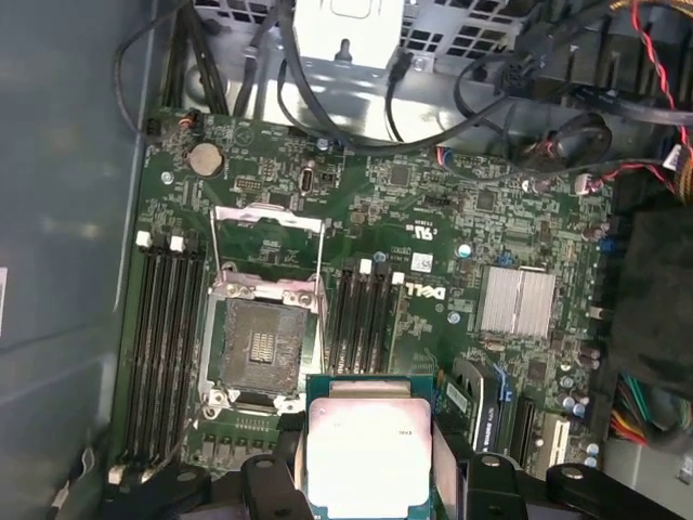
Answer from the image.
Turn the picture upside down. Is the open socket now to the left or right of the cpu?
A. left
B. right
B. right

If a laser pointer's dot moved from the cpu to the open socket on a screen displaying this picture, would it travel right or left?
A. right
B. left
B. left

Using a camera frame where z increases straight out from the lens, is the z value of the cpu smaller than that of the open socket?
A. yes
B. no
A. yes

